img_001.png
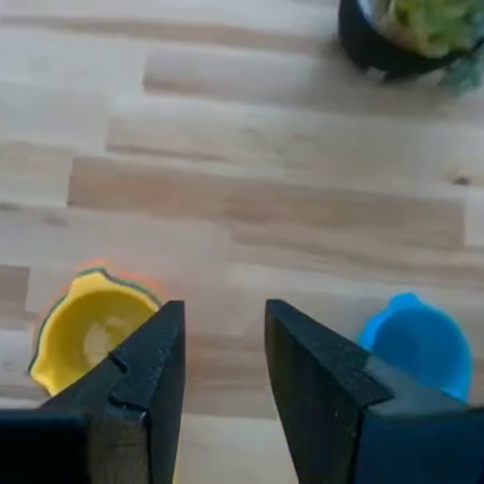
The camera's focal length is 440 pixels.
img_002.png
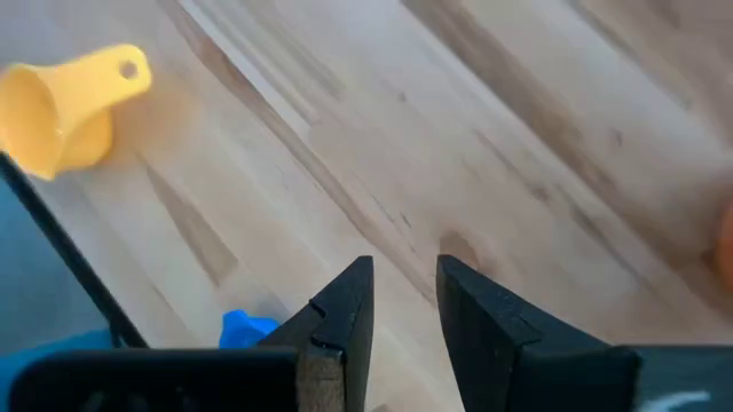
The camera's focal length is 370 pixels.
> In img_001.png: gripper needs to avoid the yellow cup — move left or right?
right
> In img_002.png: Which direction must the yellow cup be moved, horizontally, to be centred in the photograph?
right
